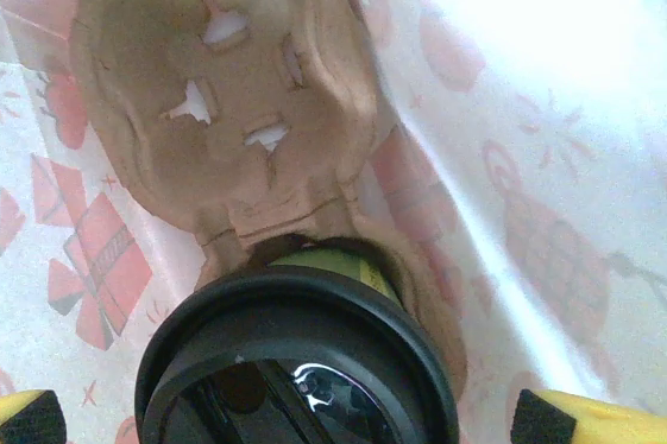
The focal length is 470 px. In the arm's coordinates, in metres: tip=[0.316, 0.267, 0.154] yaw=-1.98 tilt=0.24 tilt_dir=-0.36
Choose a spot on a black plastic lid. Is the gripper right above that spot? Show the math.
Black plastic lid: pixel (295, 398)
Where the gripper would land: (289, 386)
Offset right in the picture ~ 0.002 m
Offset up in the picture ~ -0.004 m
Picture right, in the arm's axes = (cos(yaw), sin(yaw)) = (cos(-1.98), sin(-1.98)) = (-0.398, -0.917)
Picture up, in the arm's axes = (-sin(yaw), cos(yaw)) = (0.917, -0.398)
Move = offset right * picture right + offset up * picture up = 0.002 * (-0.398, -0.917) + (-0.004) * (0.917, -0.398) = (-0.004, 0.000) m
Target = tip + move = (0.316, 0.267) + (-0.004, 0.000) = (0.312, 0.267) m
Distance to move = sqrt((-0.004)**2 + 0.000**2) = 0.004 m
Lined up (within 0.02 m)? 0.004 < 0.02, so yes
